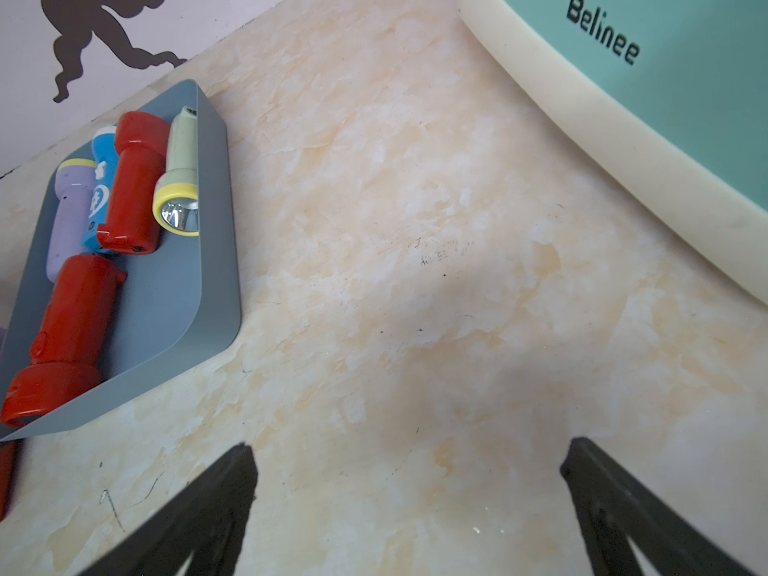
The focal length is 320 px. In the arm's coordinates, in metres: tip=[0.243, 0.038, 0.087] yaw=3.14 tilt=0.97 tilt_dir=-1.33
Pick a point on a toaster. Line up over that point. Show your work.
Toaster: pixel (734, 124)
Going straight down, the gripper lands at: (467, 460)
Error right in the picture ≈ 0.120 m
Error up in the picture ≈ 0.105 m
Picture right, in the arm's axes = (cos(yaw), sin(yaw)) = (cos(3.14), sin(3.14)) = (-1.000, 0.002)
Picture up, in the arm's axes = (-sin(yaw), cos(yaw)) = (-0.002, -1.000)
Move = error right * picture right + error up * picture up = 0.120 * (-1.000, 0.002) + 0.105 * (-0.002, -1.000) = (-0.120, -0.105) m
Goal = tip + move = (0.243, 0.038) + (-0.120, -0.105) = (0.123, -0.067) m
Distance to move = sqrt((-0.120)^2 + (-0.105)^2) = 0.159 m
Lined up already (within 0.02 m)? 0.159 >= 0.02, so no
